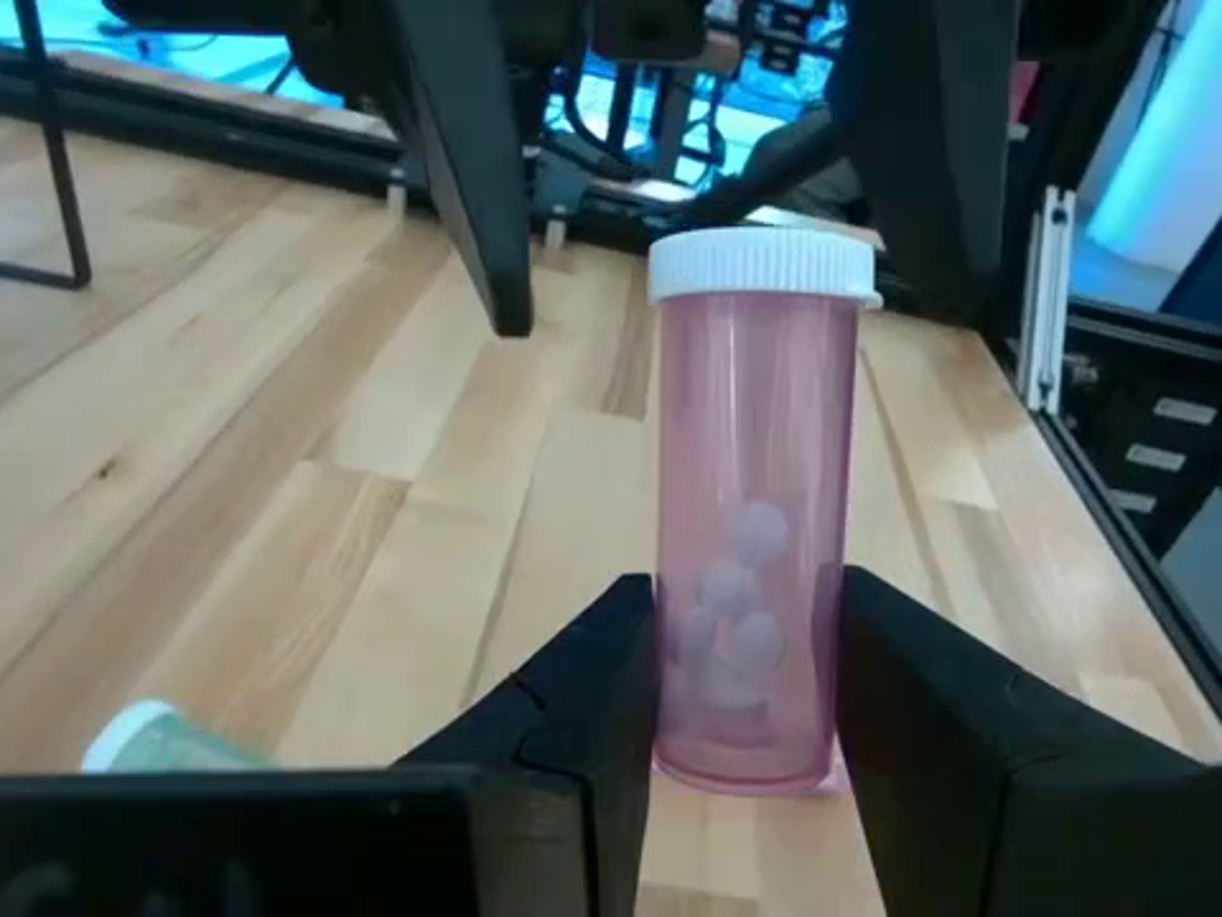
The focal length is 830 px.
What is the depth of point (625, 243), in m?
0.569
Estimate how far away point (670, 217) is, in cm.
57.2
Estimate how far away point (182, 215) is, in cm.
47.4
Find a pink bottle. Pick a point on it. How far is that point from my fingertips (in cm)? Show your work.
Where the fingertips would meet: at (736, 610), depth ≈ 11.0 cm
Pink bottle: at (762, 291), depth ≈ 8.8 cm
Ahead = object depth − fingertip depth = 8.8 − 11.0 = -2.2 cm
Right of the fingertips ≈ 0.1 cm
Down from the fingertips ≈ -3.8 cm
Straight-line distance = √(ahead² + right² + down²) = √((-2.2)² + 0.1² + (-3.8)²) = 4.4 cm
